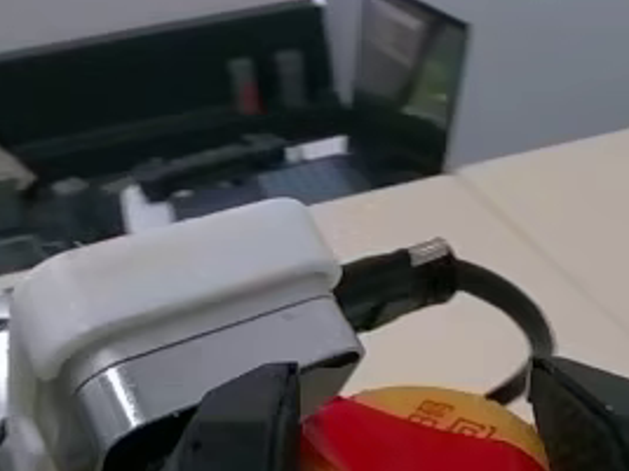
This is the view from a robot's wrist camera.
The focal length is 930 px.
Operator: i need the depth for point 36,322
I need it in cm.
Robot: 11.3
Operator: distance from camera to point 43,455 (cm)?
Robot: 12.5
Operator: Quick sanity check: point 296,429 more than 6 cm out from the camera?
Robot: Yes.
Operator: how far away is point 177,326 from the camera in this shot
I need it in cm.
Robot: 11.4
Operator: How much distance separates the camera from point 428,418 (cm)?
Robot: 9.6
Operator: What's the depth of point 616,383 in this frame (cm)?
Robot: 8.5
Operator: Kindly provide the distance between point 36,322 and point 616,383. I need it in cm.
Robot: 6.9
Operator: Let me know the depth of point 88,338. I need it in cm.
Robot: 10.9
